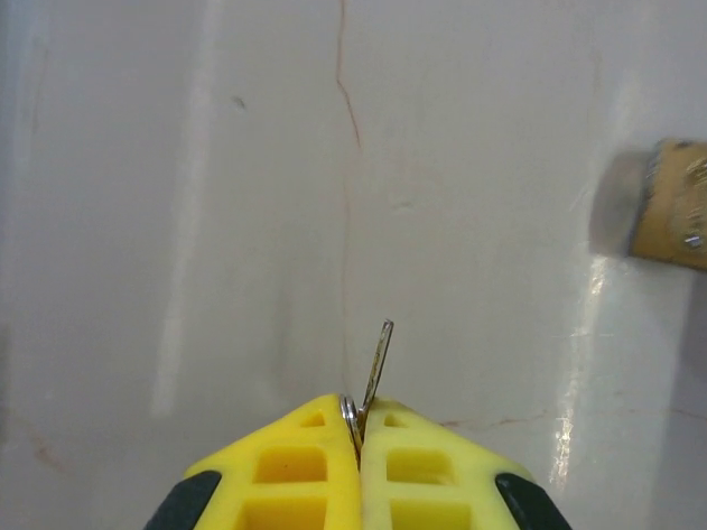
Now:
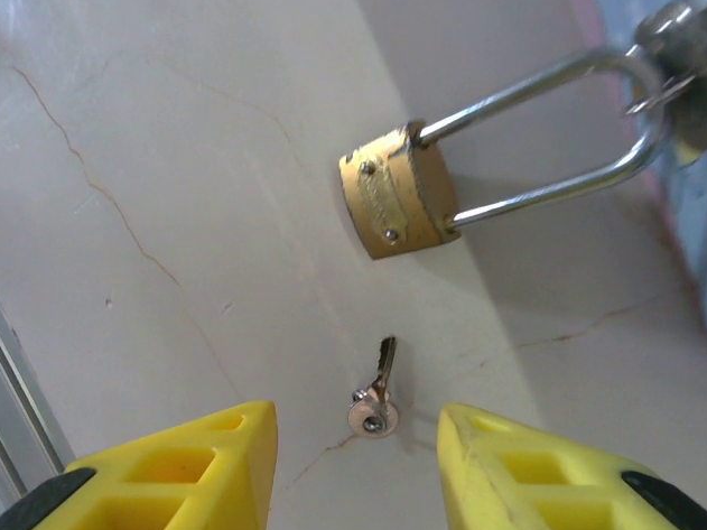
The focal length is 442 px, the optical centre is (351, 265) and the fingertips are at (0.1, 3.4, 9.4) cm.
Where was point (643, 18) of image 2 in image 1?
out of view
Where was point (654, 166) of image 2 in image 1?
out of view
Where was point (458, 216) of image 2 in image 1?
out of view
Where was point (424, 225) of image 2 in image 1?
out of view
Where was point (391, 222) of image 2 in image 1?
[706, 230]
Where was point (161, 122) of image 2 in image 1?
out of view
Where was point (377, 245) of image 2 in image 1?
[657, 243]
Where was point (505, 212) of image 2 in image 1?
out of view
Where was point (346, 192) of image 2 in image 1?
[661, 175]
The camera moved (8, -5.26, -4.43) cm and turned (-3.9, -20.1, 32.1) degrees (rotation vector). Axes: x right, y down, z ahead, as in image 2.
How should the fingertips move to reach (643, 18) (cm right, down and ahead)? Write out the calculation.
In image 1: out of view, so can't triangulate
Estimated depth ≈ 7.4 cm
Right of the camera = (x − centre x) × depth / focal length = (643 − 351) × 7.4 / 442 = 4.9 cm
Down from the camera = (y − centre y) × depth / focal length = (18 − 265) × 7.4 / 442 = -4.1 cm
Offset = (right, down, depth) − fingertips = (4.9, -4.1, 7.4) − (0.1, 3.4, 9.4) = (4.8, -7.5, -2.0) cm
Would the fingertips close on that exact spot? no
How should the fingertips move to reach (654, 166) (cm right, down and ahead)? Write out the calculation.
In image 1: out of view, so can't triangulate
Estimated depth ≈ 10.1 cm
Right of the camera = (x − centre x) × depth / focal length = (654 − 351) × 10.1 / 442 = 6.9 cm
Down from the camera = (y − centre y) × depth / focal length = (166 − 265) × 10.1 / 442 = -2.3 cm
Offset = (right, down, depth) − fingertips = (6.9, -2.3, 10.1) − (0.1, 3.4, 9.4) = (6.8, -5.7, 0.7) cm
Would the fingertips close on that exact spot? no
